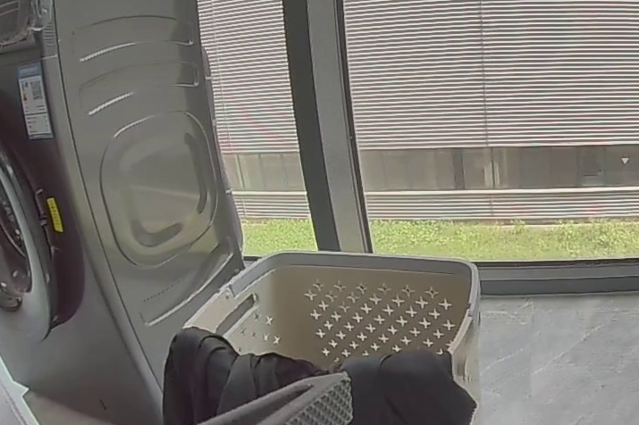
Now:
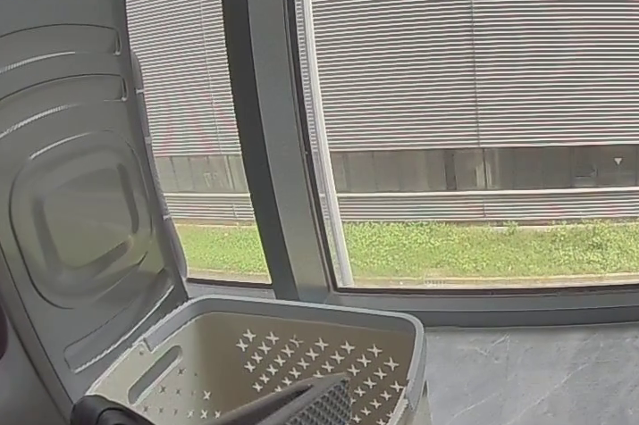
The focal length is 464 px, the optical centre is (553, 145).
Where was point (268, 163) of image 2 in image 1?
[321, 145]
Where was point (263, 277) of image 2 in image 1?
[304, 253]
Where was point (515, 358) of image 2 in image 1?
[538, 320]
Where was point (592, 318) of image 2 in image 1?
[607, 287]
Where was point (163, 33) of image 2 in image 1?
[217, 28]
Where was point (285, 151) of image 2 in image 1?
[334, 134]
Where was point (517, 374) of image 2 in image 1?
[541, 333]
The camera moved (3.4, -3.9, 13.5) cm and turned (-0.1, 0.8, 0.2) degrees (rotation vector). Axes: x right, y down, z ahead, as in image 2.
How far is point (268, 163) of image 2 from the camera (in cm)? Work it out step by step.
Same point in image 1: (321, 145)
Lens distortion: too large to triangulate
Depth by eye: about 85.5 cm
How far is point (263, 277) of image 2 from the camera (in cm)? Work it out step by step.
Same point in image 1: (304, 253)
Lens distortion: too large to triangulate
Depth by eye: about 110.5 cm
